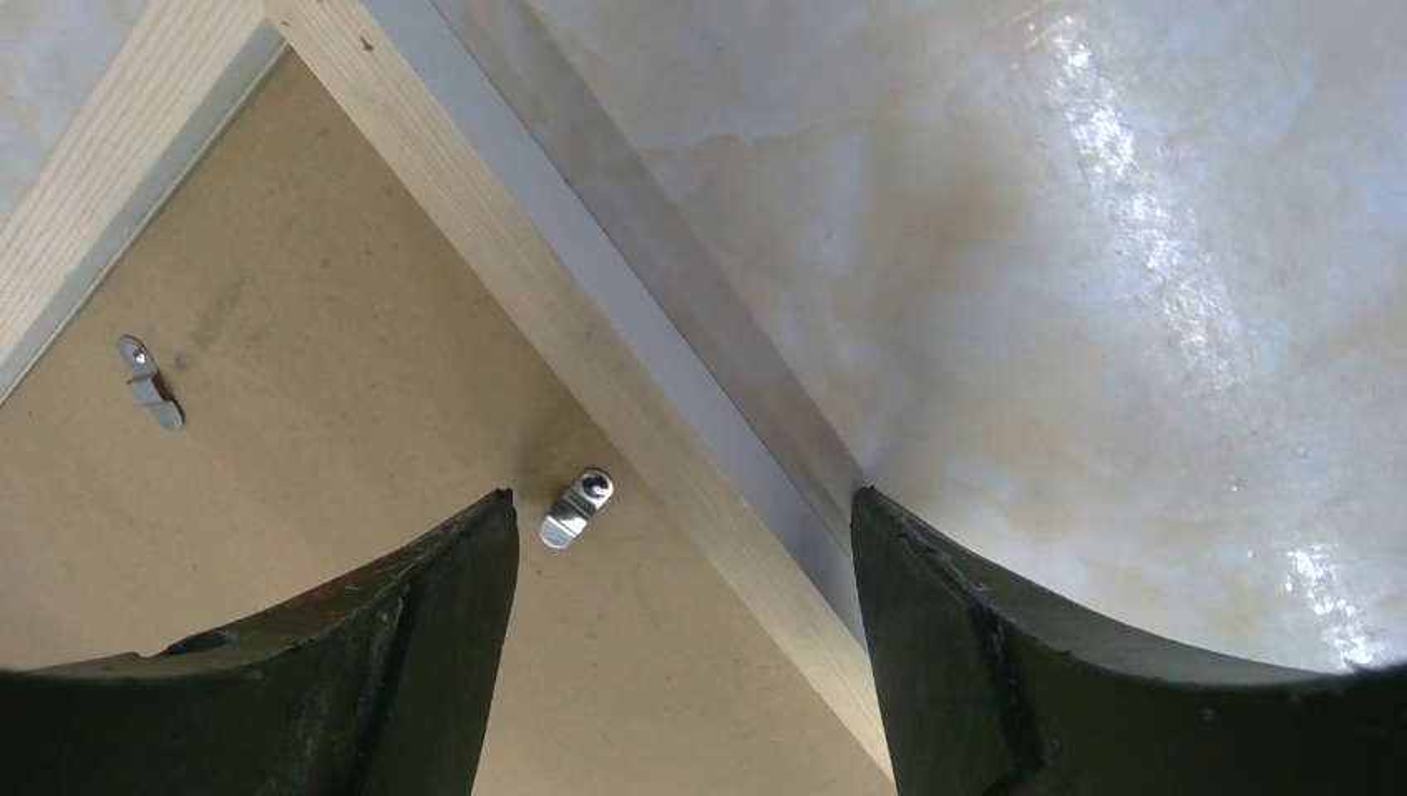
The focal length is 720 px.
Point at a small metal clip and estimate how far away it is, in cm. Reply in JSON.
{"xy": [588, 493], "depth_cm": 15.7}
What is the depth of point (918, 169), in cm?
11.8
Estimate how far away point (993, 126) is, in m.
0.11
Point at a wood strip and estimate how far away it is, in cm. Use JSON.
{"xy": [417, 120], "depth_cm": 11.3}
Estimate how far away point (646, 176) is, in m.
0.13
